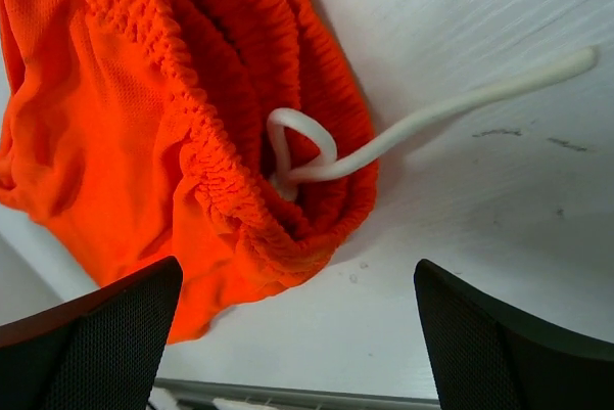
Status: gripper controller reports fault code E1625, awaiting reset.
Input: I need the approach-axis distance from the fingertips to the white drawstring located at (426,120). Tell me briefly.
Output: About 0.04 metres.
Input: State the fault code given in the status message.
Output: Fault code E1625
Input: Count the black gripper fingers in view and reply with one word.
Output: Two
Input: Relative to the gripper, how far over to the left or right is the white drawstring located at (426,120)? Tell me briefly.
Output: 0.05 metres to the right, approximately.
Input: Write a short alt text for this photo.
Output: Bright orange fabric with a white cord lies on a pale surface between two dark gripper fingers.
Input: how far to the bunched elastic waistband located at (222,162) from the fingertips
Tell me briefly.
Output: 0.05 metres from the fingertips.
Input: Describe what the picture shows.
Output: A crumpled piece of orange fabric with a gathered edge and a looped white cord rests on a scuffed white surface, with two black gripper fingers in the foreground.
